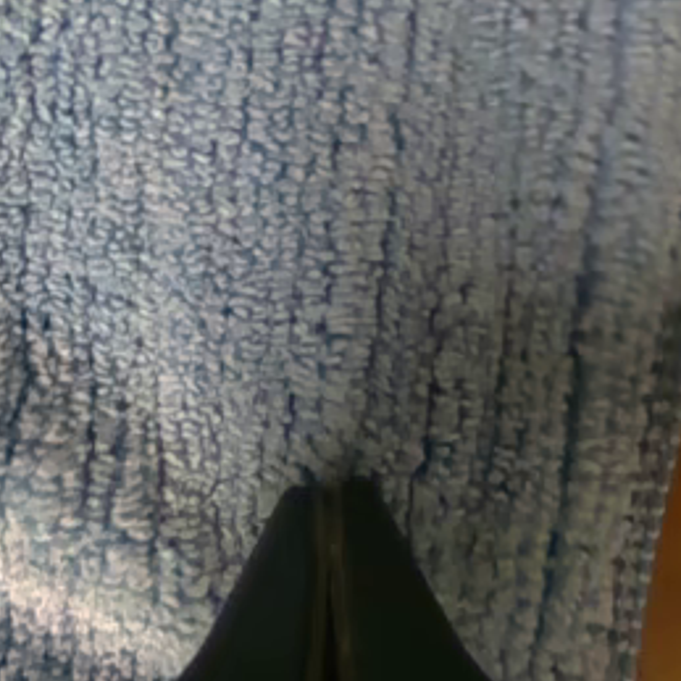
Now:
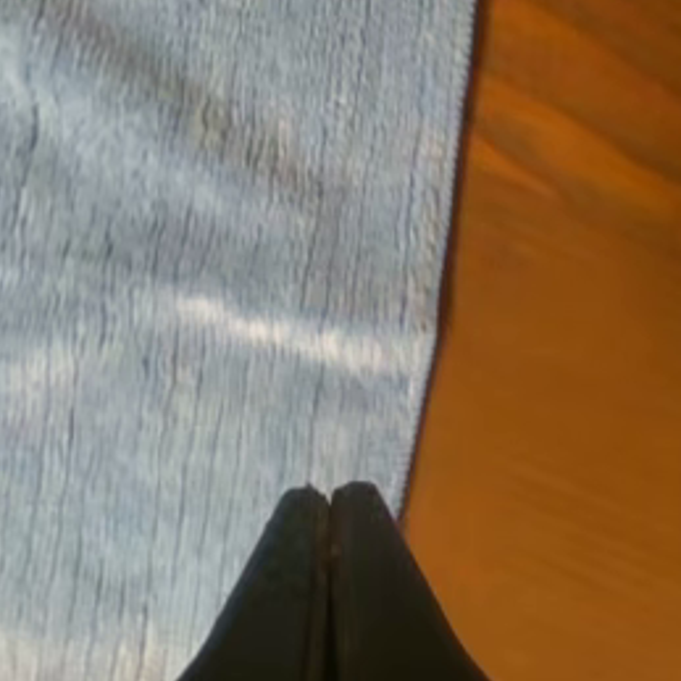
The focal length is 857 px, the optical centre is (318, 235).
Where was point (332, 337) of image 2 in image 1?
out of view
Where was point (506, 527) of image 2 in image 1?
out of view
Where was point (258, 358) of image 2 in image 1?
out of view
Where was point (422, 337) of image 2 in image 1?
out of view
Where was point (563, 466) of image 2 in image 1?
out of view
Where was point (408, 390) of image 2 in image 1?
out of view
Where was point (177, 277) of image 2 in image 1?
out of view
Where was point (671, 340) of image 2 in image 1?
out of view
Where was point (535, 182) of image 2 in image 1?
out of view
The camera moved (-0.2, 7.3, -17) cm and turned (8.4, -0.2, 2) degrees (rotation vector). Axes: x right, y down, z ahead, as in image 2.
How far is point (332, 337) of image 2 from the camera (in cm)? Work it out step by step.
Match in image 1: out of view, so can't triangulate
Estimated depth ≈ 26.4 cm
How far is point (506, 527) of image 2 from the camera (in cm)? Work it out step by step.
Match in image 1: out of view, so can't triangulate
Estimated depth ≈ 26.5 cm
